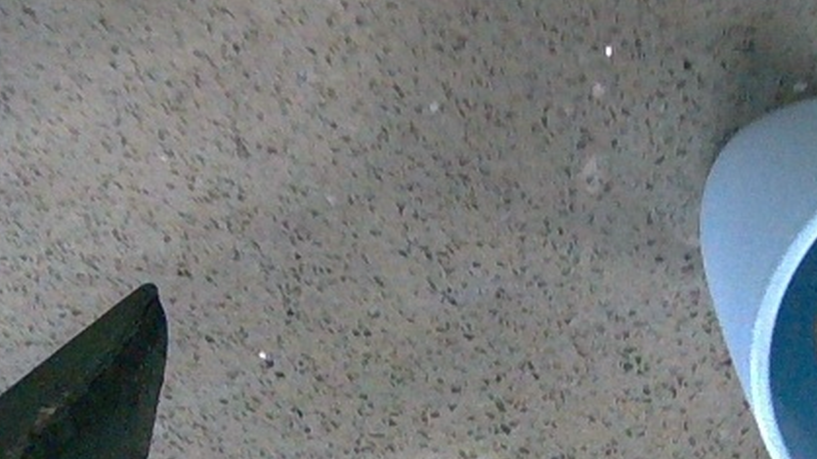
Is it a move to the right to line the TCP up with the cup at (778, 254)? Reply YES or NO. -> YES
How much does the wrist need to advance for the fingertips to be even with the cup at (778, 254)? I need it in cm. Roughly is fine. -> 2 centimetres
